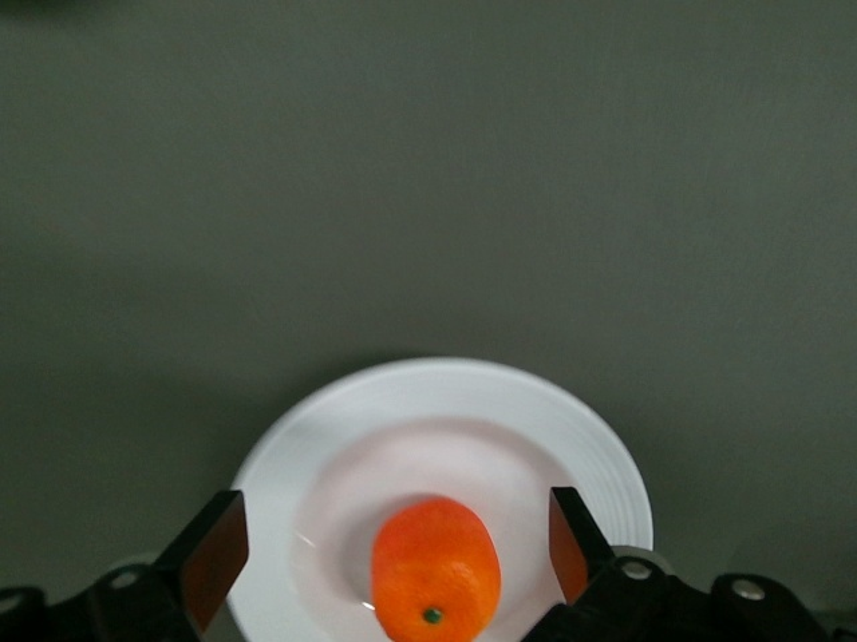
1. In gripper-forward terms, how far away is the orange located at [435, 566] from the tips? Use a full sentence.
Measured along the approach axis, the fingertips are short of the orange located at [435, 566] by 7.1 cm.
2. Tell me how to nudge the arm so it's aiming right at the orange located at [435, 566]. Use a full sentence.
The sideways and vertical offset from the gripper's axis to the orange located at [435, 566] is 1.2 cm right and 5.6 cm down.
